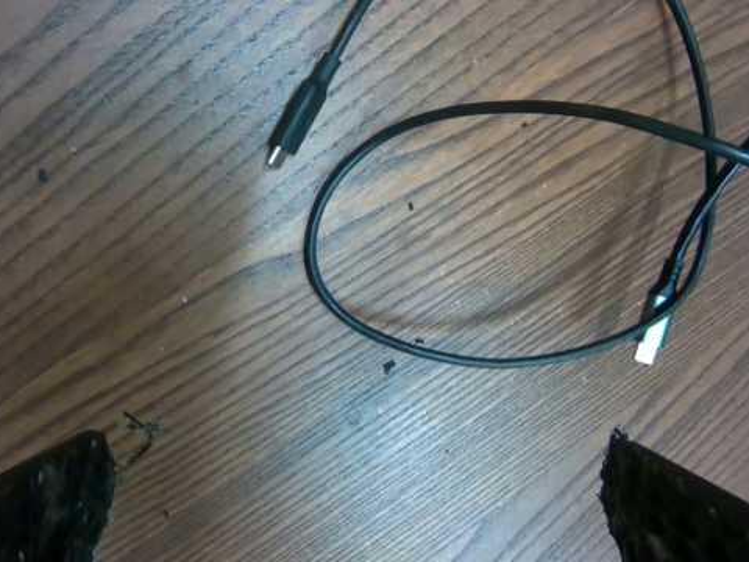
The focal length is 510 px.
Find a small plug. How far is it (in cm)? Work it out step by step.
Location: (306, 102)
Edges: (271, 166), (332, 55)
Span in the image = sqrt((332 - 271)**2 + (166 - 55)**2) = 127 px
Real span ~ 4.3 cm
Distance = focal length * real span / span in the image = 510 * 4.3 / 127 = 17.3 cm
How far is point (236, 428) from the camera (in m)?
0.191
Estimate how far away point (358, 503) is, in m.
0.213
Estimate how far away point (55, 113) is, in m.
0.155
